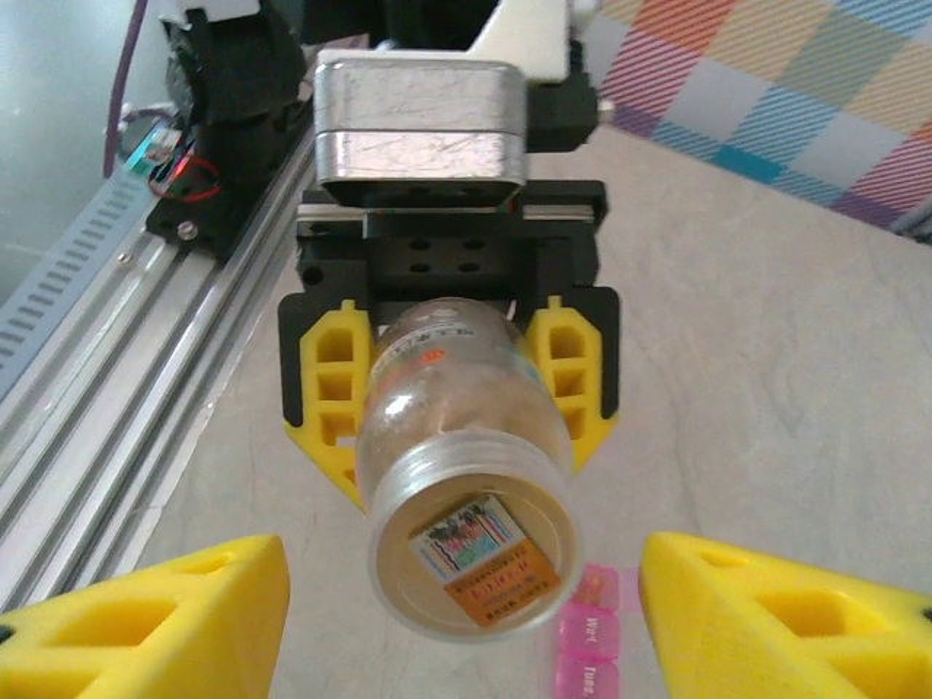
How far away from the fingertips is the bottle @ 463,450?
About 19 millimeters.

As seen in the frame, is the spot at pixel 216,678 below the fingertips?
Yes.

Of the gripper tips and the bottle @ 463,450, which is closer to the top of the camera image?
The bottle @ 463,450.

